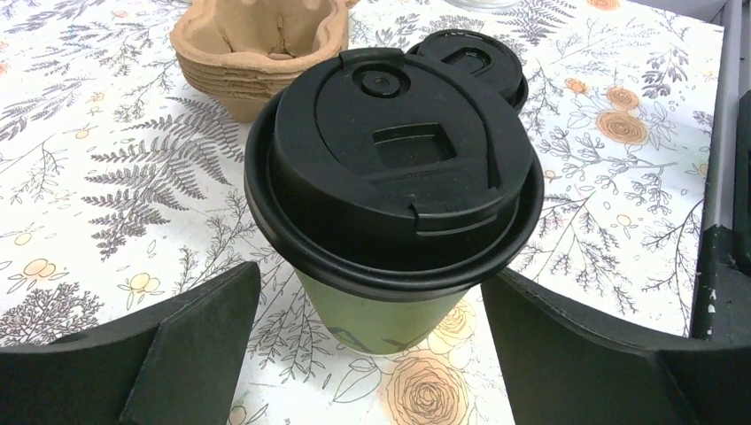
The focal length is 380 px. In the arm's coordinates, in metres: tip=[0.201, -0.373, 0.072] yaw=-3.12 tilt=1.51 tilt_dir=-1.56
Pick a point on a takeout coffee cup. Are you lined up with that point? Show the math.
Takeout coffee cup: pixel (395, 172)
Where the gripper would land, going straight down: (371, 264)
Error right in the picture ~ 0.003 m
Error up in the picture ~ -0.009 m (as if seen from straight overhead; perspective puts the point's pixel above the landing spot)
Picture right, in the arm's axes = (cos(yaw), sin(yaw)) = (cos(-3.12), sin(-3.12)) = (-1.000, -0.022)
Picture up, in the arm's axes = (-sin(yaw), cos(yaw)) = (0.022, -1.000)
Move = error right * picture right + error up * picture up = 0.003 * (-1.000, -0.022) + (-0.009) * (0.022, -1.000) = (-0.003, 0.009) m
Goal = tip + move = (0.201, -0.373) + (-0.003, 0.009) = (0.198, -0.364) m
Distance to move = sqrt((-0.003)**2 + 0.009**2) = 0.009 m
Lined up (within 0.02 m)? 0.009 < 0.02, so yes
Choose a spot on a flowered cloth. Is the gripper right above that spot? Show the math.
Flowered cloth: pixel (126, 225)
Where the gripper would land, going straight down: (371, 264)
Error right in the picture ~ -0.148 m
Error up in the picture ~ 0.058 m
Picture right, in the arm's axes = (cos(yaw), sin(yaw)) = (cos(-3.12), sin(-3.12)) = (-1.000, -0.022)
Picture up, in the arm's axes = (-sin(yaw), cos(yaw)) = (0.022, -1.000)
Move = error right * picture right + error up * picture up = -0.148 * (-1.000, -0.022) + 0.058 * (0.022, -1.000) = (0.149, -0.055) m
Goal = tip + move = (0.201, -0.373) + (0.149, -0.055) = (0.350, -0.428) m
Distance to move = sqrt(0.149**2 + (-0.055)**2) = 0.159 m
Lined up (within 0.02 m)? 0.159 >= 0.02, so no
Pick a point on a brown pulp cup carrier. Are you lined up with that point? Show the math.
Brown pulp cup carrier: pixel (220, 39)
Where the gripper would land, going straight down: (371, 264)
Error right in the picture ~ -0.104 m
Error up in the picture ~ 0.176 m
Picture right, in the arm's axes = (cos(yaw), sin(yaw)) = (cos(-3.12), sin(-3.12)) = (-1.000, -0.022)
Picture up, in the arm's axes = (-sin(yaw), cos(yaw)) = (0.022, -1.000)
Move = error right * picture right + error up * picture up = -0.104 * (-1.000, -0.022) + 0.176 * (0.022, -1.000) = (0.108, -0.174) m
Goal = tip + move = (0.201, -0.373) + (0.108, -0.174) = (0.309, -0.547) m
Distance to move = sqrt(0.108**2 + (-0.174)**2) = 0.205 m
Lined up (within 0.02 m)? 0.205 >= 0.02, so no
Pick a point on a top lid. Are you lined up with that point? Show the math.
Top lid: pixel (470, 50)
Where the gripper would land, going straight down: (371, 264)
Error right in the picture ~ 0.067 m
Error up in the picture ~ 0.174 m
Picture right, in the arm's axes = (cos(yaw), sin(yaw)) = (cos(-3.12), sin(-3.12)) = (-1.000, -0.022)
Picture up, in the arm's axes = (-sin(yaw), cos(yaw)) = (0.022, -1.000)
Move = error right * picture right + error up * picture up = 0.067 * (-1.000, -0.022) + 0.174 * (0.022, -1.000) = (-0.063, -0.175) m
Goal = tip + move = (0.201, -0.373) + (-0.063, -0.175) = (0.138, -0.548) m
Distance to move = sqrt((-0.063)**2 + (-0.175)**2) = 0.186 m
Lined up (within 0.02 m)? 0.186 >= 0.02, so no
